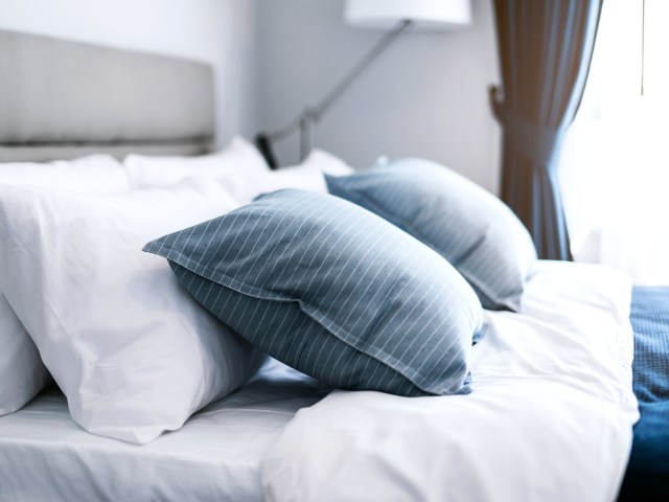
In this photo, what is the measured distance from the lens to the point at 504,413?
0.99 meters

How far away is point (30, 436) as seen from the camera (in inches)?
43.6

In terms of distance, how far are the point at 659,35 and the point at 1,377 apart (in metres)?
2.23

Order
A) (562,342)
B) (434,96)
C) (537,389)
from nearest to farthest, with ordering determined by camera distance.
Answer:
1. (537,389)
2. (562,342)
3. (434,96)

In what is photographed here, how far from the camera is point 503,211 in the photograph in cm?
189

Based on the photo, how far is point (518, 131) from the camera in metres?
2.87

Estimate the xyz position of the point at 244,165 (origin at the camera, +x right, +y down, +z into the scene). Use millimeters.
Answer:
(-260, -245, 2213)

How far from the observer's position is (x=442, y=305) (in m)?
1.17

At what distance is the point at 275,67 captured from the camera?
3252mm

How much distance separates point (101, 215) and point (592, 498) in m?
0.81

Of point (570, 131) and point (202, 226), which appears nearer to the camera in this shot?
point (202, 226)

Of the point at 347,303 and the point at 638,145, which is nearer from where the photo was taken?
the point at 347,303

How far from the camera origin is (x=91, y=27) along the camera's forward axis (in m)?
2.02

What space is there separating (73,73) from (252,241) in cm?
84

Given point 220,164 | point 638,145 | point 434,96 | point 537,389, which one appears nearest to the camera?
point 537,389

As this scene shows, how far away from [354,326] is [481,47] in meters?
2.17

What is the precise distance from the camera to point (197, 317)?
47.6 inches

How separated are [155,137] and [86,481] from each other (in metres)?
1.26

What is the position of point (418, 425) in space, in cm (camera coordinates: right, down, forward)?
(11, 22, 99)

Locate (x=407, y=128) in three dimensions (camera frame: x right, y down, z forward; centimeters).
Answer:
(30, -50, 316)

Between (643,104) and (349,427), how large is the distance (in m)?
1.99

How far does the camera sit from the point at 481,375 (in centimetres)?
125

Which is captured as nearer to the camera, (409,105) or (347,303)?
(347,303)
